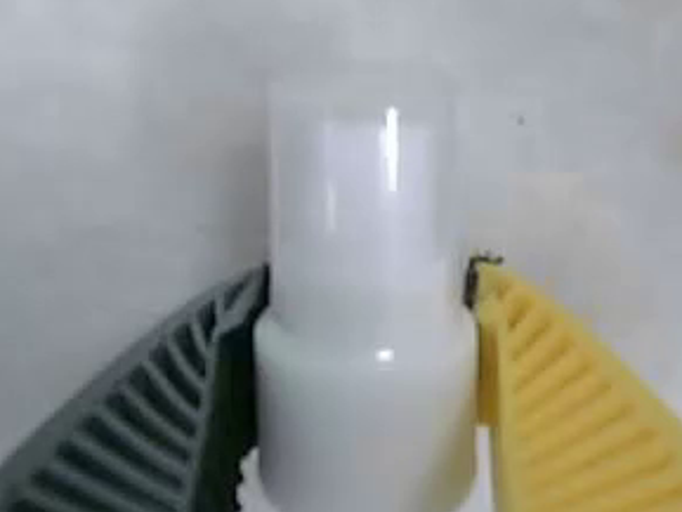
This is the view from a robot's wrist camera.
How far is point (593, 284) from where the picture was taken?
14.6 cm
how far away is point (404, 204) from the camera in this shot
11.2 cm
How do point (57, 442) and point (362, 53) compare, which is closer to the camera?
point (57, 442)
Can you tell if point (510, 430) is closer to the camera than point (119, 112)? Write 1 for yes and 0 for no.
1
I'm checking: point (610, 284) further than 30 cm from the camera? Write 1 for yes and 0 for no.
0
